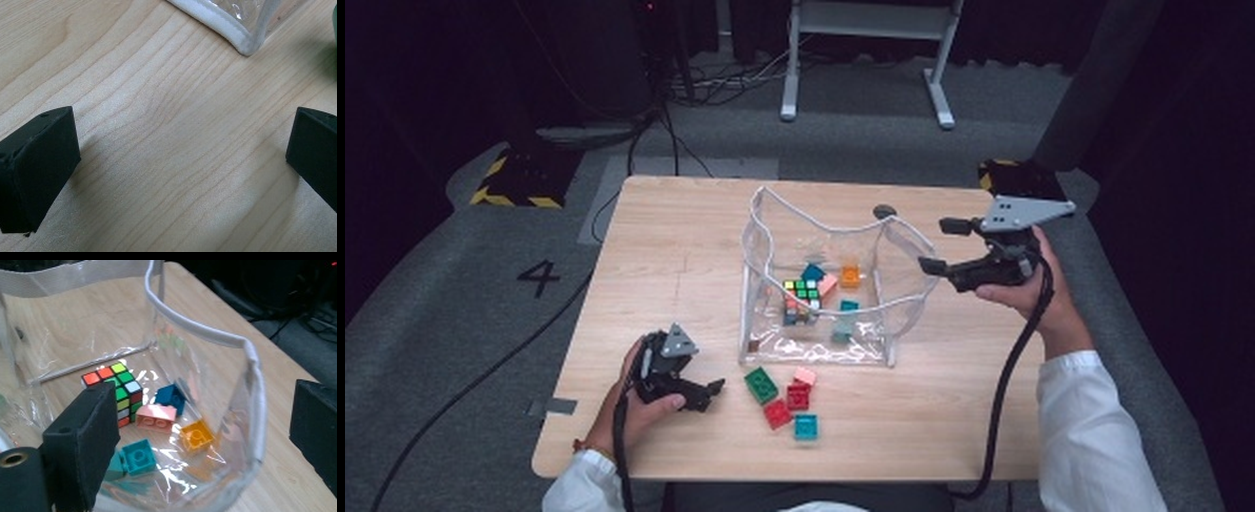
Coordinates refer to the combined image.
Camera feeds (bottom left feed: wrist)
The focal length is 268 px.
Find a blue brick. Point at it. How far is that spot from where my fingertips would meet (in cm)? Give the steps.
Where the fingertips would meet: pixel (202, 398), depth ≈ 11.2 cm
Blue brick: pixel (170, 397), depth ≈ 34.9 cm
Ahead = object depth - fingertip depth = 34.9 - 11.2 = 23.7 cm
Right of the fingertips ≈ -2.3 cm
Down from the fingertips ≈ 1.5 cm
Distance = √(ahead² + right² + down²) = √(23.7² + (-2.3)² + 1.5²) = 23.9 cm
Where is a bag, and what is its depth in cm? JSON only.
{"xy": [251, 372], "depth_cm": 16.5}
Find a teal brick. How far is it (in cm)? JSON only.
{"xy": [138, 456], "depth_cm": 30.1}
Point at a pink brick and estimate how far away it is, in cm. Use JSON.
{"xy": [155, 415], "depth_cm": 32.6}
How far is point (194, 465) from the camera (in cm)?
32.3
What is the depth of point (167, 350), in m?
0.449
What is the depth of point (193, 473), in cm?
31.7
